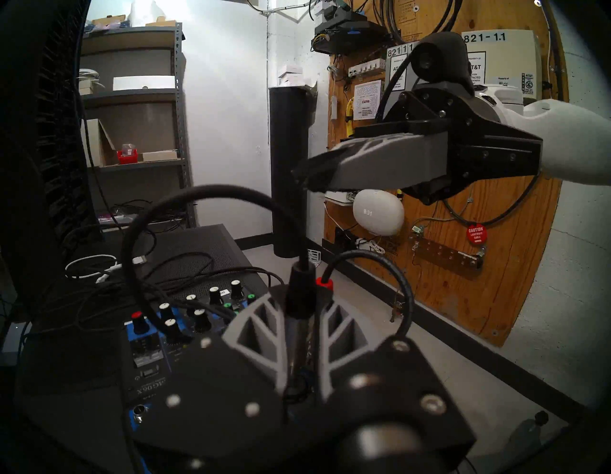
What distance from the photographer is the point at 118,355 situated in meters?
0.168

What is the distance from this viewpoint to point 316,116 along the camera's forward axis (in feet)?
5.122

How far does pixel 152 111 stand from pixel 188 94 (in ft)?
0.833

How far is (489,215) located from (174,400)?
1019 mm

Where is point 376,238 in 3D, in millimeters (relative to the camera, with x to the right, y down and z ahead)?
(400, 14, 1264)

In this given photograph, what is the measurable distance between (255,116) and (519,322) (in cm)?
193.5

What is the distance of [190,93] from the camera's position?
1.383m

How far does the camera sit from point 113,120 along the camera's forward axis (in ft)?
3.929

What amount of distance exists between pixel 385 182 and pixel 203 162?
170.5 centimetres

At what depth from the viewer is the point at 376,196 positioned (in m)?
1.054

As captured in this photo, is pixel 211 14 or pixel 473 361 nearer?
pixel 473 361

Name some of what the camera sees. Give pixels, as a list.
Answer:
- aux cable (299,298)

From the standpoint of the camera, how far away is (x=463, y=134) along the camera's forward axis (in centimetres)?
13.2

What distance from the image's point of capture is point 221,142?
1594 mm

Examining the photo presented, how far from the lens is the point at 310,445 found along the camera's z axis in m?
0.044

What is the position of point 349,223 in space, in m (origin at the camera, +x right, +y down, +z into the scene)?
(0.280, -0.075, 1.443)

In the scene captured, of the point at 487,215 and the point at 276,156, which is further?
the point at 276,156

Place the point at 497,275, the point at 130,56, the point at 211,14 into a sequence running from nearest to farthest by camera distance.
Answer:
the point at 497,275 < the point at 130,56 < the point at 211,14
